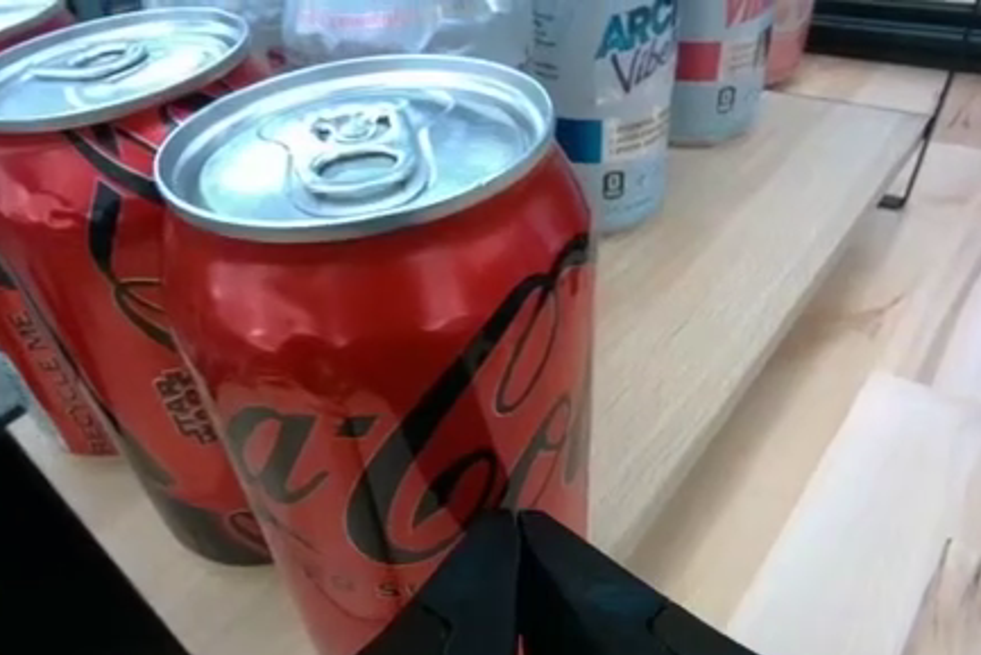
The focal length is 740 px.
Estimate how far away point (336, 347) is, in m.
0.096
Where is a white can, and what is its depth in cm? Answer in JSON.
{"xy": [601, 69], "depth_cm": 25.1}
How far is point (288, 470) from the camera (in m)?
0.111
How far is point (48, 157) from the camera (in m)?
0.127
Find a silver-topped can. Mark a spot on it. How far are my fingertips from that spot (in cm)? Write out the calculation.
Where the fingertips would meet: at (512, 544), depth ≈ 11.0 cm
Silver-topped can: at (379, 241), depth ≈ 9.1 cm
Forward = object depth - fingertip depth = 9.1 - 11.0 = -1.9 cm
Right of the fingertips ≈ -1.8 cm
Down from the fingertips ≈ -4.1 cm
Total distance = √(forward² + right² + down²) = √((-1.9)² + (-1.8)² + (-4.1)²) = 4.9 cm
